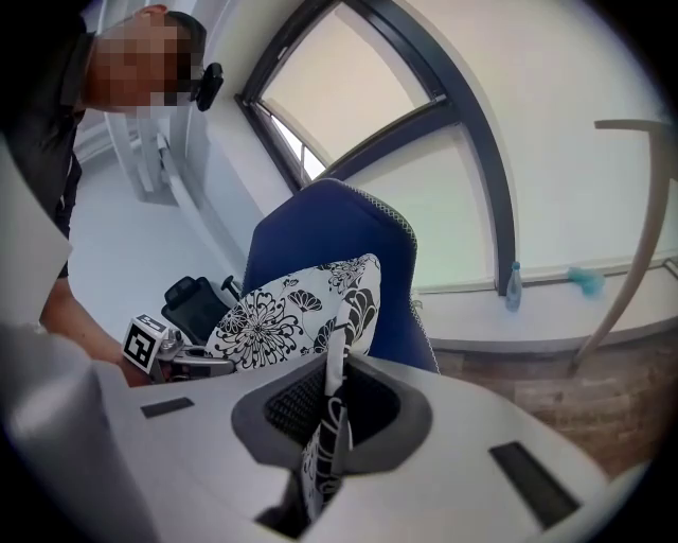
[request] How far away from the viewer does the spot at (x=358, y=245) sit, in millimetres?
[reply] 287
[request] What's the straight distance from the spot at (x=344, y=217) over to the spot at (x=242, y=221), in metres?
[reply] 0.942
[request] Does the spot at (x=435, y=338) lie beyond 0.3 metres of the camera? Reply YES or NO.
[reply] YES
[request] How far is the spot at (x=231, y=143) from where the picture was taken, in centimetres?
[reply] 64.6
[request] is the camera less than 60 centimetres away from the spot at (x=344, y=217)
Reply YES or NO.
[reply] YES
